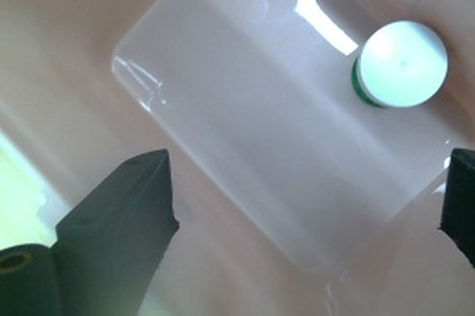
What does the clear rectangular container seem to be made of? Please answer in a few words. Clear, shiny plastic
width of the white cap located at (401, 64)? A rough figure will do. ~4 centimetres
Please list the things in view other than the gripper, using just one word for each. container, lid, surface
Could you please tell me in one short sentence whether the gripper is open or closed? The gripper is open.
